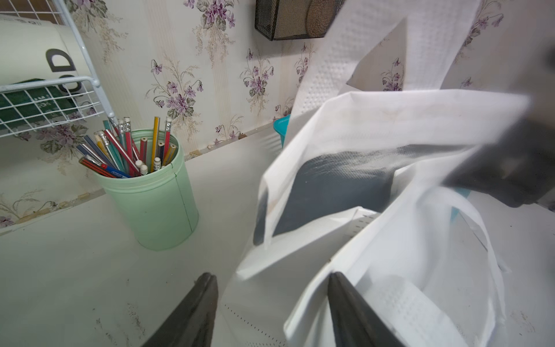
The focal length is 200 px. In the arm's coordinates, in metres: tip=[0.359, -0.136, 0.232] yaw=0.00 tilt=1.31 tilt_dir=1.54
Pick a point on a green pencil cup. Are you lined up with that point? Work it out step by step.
Green pencil cup: at (153, 198)
Going straight down, the gripper lands: below the picture
Gap right in the picture ≈ -0.142 m
Gap up in the picture ≈ 0.127 m
Picture right, in the arm's axes = (cos(yaw), sin(yaw)) = (cos(0.00), sin(0.00)) = (1.000, 0.000)
Picture up, in the arm's axes = (-sin(yaw), cos(yaw)) = (0.000, 1.000)
Move = gap right × picture right + gap up × picture up = -0.142 × (1.000, 0.000) + 0.127 × (0.000, 1.000) = (-0.142, 0.127) m
Goal = tip + move = (0.359, -0.136) + (-0.142, 0.127) = (0.217, -0.009) m
Length of the move = √((-0.142)² + 0.127²) = 0.191 m
Lined up (within 0.02 m)? 0.191 ≥ 0.02, so no
